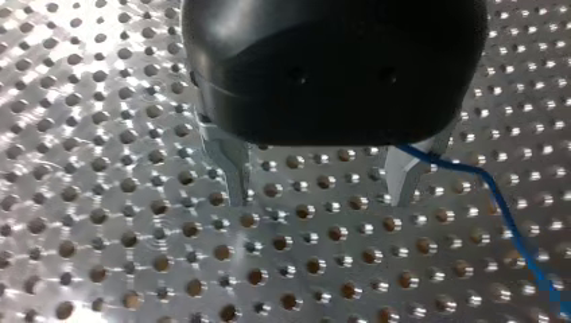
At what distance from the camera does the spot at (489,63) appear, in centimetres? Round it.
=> 26 cm.
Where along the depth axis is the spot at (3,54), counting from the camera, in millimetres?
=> 238 mm.
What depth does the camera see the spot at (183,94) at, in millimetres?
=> 233 mm.
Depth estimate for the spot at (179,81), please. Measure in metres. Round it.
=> 0.24 m.
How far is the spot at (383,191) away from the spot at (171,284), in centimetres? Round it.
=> 12 cm.
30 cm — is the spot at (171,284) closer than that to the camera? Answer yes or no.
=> Yes.
